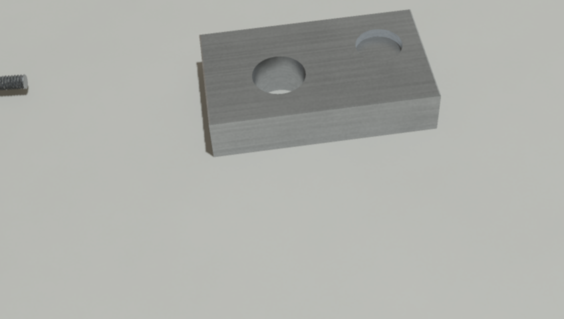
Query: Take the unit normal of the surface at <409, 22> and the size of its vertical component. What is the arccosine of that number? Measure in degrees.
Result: 0 degrees
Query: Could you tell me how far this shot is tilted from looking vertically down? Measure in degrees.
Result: 41 degrees
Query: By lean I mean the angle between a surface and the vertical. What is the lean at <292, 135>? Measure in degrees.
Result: 0 degrees
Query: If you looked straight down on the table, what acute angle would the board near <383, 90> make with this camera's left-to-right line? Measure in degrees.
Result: 8 degrees
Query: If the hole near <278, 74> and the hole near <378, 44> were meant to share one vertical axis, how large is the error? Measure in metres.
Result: 0.03 m
